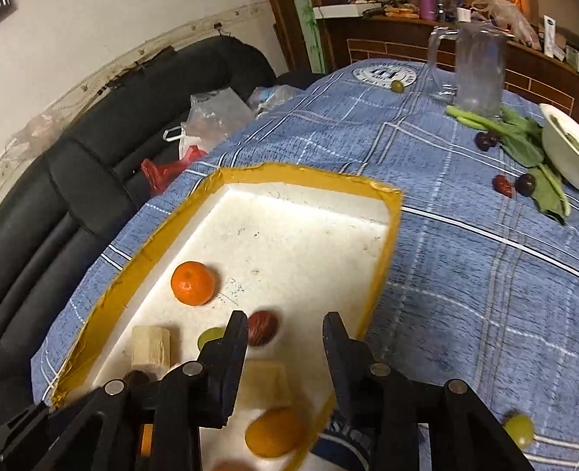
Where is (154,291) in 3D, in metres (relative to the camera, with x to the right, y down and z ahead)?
(-0.125, 0.051, 0.218)

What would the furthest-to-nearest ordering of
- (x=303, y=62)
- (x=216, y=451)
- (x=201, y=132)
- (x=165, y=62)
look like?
(x=303, y=62), (x=165, y=62), (x=201, y=132), (x=216, y=451)

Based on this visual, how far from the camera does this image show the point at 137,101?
2.497 ft

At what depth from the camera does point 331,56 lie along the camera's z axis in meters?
1.055

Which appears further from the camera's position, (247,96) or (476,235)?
(247,96)

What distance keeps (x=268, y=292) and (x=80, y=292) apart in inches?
9.03

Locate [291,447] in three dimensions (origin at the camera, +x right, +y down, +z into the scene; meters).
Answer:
(0.002, 0.108, 0.104)

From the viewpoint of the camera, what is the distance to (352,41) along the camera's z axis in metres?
0.903

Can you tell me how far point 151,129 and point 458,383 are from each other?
1.021m

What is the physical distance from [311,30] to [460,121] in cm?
124.0

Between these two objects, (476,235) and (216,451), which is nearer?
(216,451)

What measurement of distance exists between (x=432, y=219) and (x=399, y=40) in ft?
3.255

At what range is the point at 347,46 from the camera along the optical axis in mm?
940

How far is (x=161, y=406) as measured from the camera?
0.183 ft

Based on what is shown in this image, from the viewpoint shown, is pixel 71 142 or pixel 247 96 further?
pixel 247 96

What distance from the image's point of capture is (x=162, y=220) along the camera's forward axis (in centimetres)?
27.1

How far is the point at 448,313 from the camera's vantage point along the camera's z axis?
15.4 cm

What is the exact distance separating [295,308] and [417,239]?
0.113 meters

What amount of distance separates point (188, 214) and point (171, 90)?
869 millimetres

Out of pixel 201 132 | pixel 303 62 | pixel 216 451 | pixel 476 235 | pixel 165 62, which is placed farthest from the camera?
pixel 303 62

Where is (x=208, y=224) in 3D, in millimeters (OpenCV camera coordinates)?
(-81, -11, 258)

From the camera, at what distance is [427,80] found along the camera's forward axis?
386mm

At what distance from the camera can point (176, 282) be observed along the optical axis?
0.621ft
